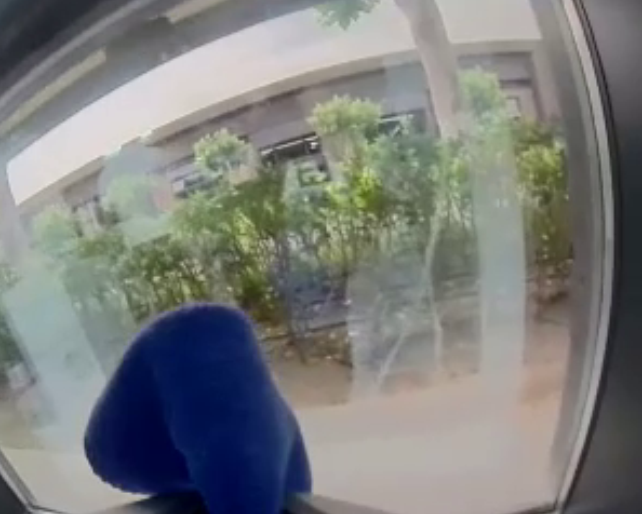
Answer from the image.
Operator: In this picture, how far from the camera is the blue cloth at 199,465 in cm? Reply in plain English.
Robot: It's roughly 7.4 cm from the lens.
Operator: I'm checking: the spot at pixel 33,68 further than 50 cm from the camera? (Y/N)
Robot: N
Operator: What distance separates the blue cloth at 199,465 from the spot at pixel 208,426 in cm? Reply in plain English.
Robot: Best guess: 1.2 cm.
